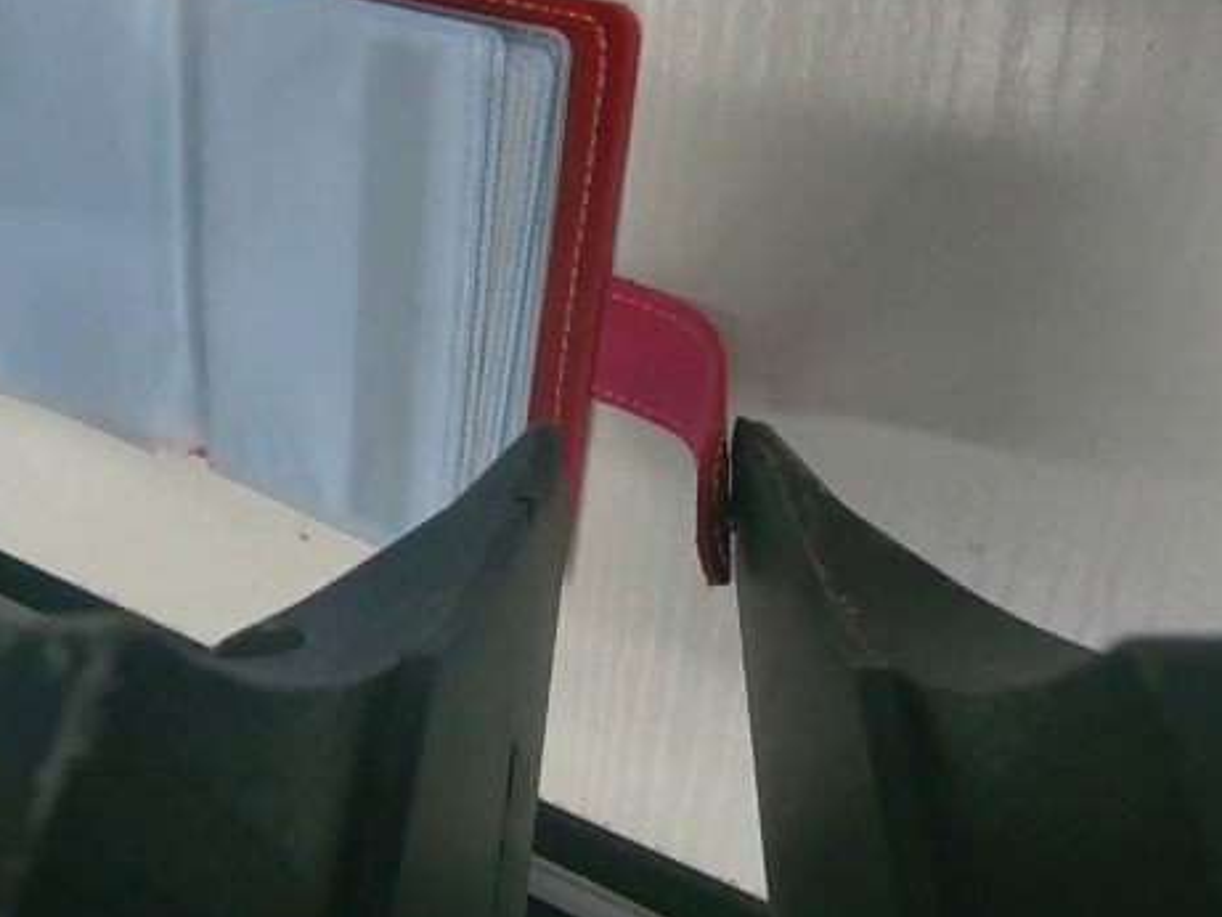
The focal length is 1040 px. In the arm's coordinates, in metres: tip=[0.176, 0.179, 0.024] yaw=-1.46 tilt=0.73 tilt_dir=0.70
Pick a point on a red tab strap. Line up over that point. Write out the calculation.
Red tab strap: pixel (658, 348)
Where the gripper would land: (682, 417)
Error right in the image ≈ -0.005 m
Error up in the image ≈ 0.011 m
Image right, in the arm's axes = (cos(yaw), sin(yaw)) = (cos(-1.46), sin(-1.46)) = (0.111, -0.994)
Image up, in the arm's axes = (-sin(yaw), cos(yaw)) = (0.994, 0.111)
Move = error right × image right + error up × image up = -0.005 × (0.111, -0.994) + 0.011 × (0.994, 0.111) = (0.010, 0.006) m
Target = tip + move = (0.176, 0.179) + (0.010, 0.006) = (0.186, 0.185) m
Length of the move = √(0.010² + 0.006²) = 0.012 m
Lined up to begin with (within 0.02 m)? 0.012 < 0.02, so yes
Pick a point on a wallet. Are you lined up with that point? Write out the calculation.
Wallet: pixel (279, 197)
Where the gripper would land: (682, 417)
Error right in the image ≈ -0.072 m
Error up in the image ≈ 0.030 m
Image right, in the arm's axes = (cos(yaw), sin(yaw)) = (cos(-1.46), sin(-1.46)) = (0.111, -0.994)
Image up, in the arm's axes = (-sin(yaw), cos(yaw)) = (0.994, 0.111)
Move = error right × image right + error up × image up = -0.072 × (0.111, -0.994) + 0.030 × (0.994, 0.111) = (0.022, 0.075) m
Target = tip + move = (0.176, 0.179) + (0.022, 0.075) = (0.198, 0.254) m
Length of the move = √(0.022² + 0.075²) = 0.078 m
Lined up (within 0.02 m)? 0.078 ≥ 0.02, so no
